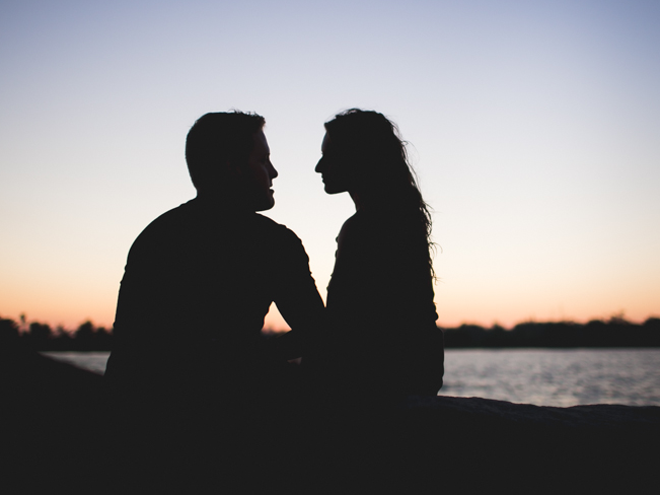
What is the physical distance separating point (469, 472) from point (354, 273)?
118 centimetres

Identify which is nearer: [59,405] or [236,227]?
[236,227]

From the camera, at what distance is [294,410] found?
226 centimetres

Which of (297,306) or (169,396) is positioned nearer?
(169,396)

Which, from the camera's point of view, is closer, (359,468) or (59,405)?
(359,468)

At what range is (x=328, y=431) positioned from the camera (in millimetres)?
2339

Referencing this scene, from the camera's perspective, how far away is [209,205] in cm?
239

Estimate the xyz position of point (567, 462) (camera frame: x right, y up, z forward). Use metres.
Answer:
(1.06, -0.96, 2.23)

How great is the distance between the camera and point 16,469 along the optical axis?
3.03 meters

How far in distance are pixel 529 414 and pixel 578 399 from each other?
38.0m

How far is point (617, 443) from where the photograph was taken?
2320 mm

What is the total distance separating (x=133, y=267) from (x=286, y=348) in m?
0.79

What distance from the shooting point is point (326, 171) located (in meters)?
3.50

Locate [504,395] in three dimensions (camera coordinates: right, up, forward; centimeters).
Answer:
(1334, -1124, 3816)

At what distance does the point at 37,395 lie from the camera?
4.30 m

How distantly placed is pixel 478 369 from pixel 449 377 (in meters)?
17.6

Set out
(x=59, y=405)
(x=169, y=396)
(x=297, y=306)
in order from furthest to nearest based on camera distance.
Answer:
(x=59, y=405)
(x=297, y=306)
(x=169, y=396)

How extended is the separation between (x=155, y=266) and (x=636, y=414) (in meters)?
2.56

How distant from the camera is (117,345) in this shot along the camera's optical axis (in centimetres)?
226

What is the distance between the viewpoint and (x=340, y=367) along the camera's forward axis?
2668mm

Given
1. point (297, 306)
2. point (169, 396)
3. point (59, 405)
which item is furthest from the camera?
point (59, 405)

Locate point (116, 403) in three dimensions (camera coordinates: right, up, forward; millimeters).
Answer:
(-864, -629, 2126)

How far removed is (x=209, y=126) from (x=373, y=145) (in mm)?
1261
